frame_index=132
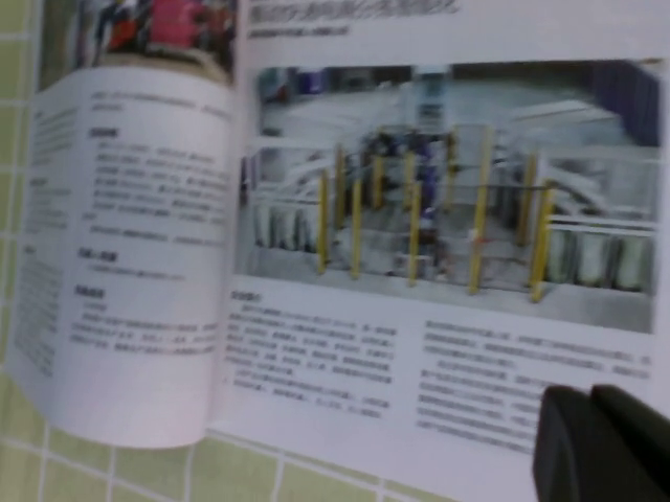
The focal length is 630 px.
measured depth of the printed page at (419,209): 27 cm
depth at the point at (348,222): 28 cm
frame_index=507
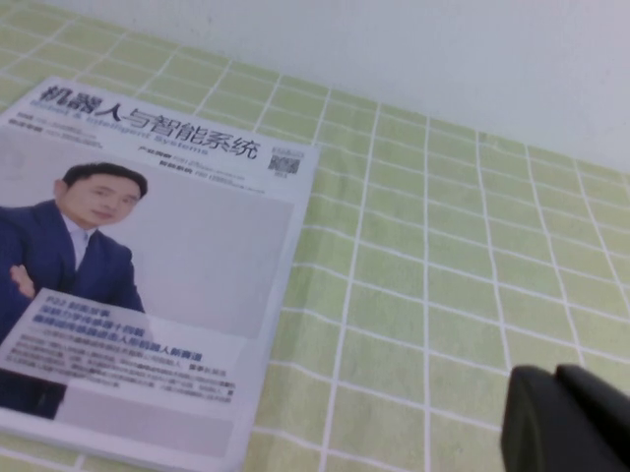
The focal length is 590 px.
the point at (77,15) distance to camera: 56 cm
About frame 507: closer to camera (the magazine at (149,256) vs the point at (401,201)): the magazine at (149,256)
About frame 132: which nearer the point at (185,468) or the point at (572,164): the point at (572,164)
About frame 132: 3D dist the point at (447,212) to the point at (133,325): 14 cm
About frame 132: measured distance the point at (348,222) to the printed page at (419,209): 3 cm
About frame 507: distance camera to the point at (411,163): 50 cm
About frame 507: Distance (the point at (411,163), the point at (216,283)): 24 cm
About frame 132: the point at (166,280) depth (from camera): 28 cm
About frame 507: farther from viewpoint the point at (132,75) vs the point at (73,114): the point at (132,75)
